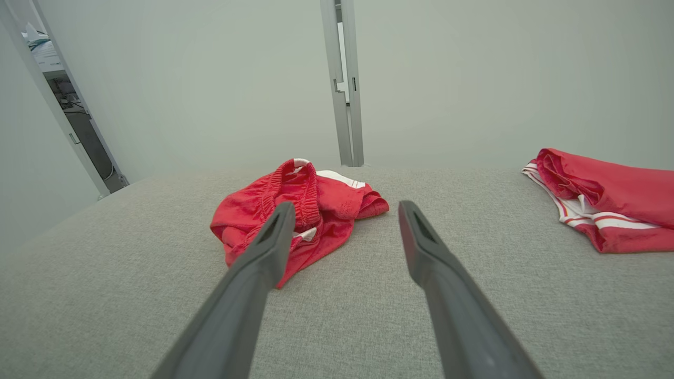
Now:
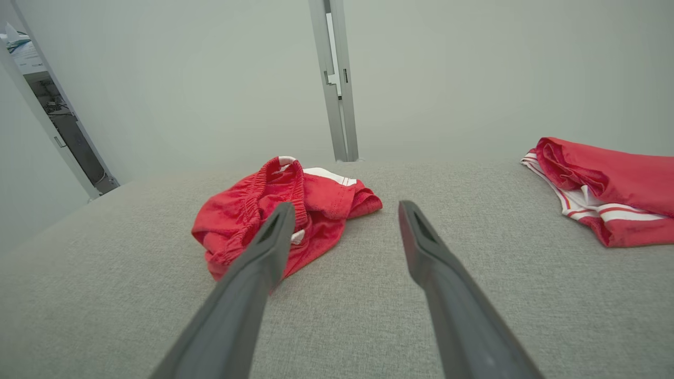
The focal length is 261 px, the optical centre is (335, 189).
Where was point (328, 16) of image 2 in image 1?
[340, 25]
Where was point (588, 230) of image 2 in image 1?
[583, 237]
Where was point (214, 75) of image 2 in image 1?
[226, 79]
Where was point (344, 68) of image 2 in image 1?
[353, 77]
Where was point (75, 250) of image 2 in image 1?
[92, 242]
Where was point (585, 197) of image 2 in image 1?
[582, 205]
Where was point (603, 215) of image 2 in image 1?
[598, 222]
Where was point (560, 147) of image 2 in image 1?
[559, 158]
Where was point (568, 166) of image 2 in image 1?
[566, 176]
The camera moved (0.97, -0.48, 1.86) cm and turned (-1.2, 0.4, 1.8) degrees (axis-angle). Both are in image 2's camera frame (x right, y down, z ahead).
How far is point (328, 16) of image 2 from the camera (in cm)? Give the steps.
Same point in image 1: (340, 25)
Lens distortion: small
With the camera's turn undone = (340, 25) rotated by (1.2, -0.4, -1.8) degrees = (333, 17)
Shift in x = 333 - 328 = 5 px, too small to triangulate
Depth by eye ≈ 65.0 cm
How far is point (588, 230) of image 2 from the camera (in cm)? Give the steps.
Same point in image 1: (583, 237)
Lens distortion: too large to triangulate
Depth by eye ≈ 25.5 cm
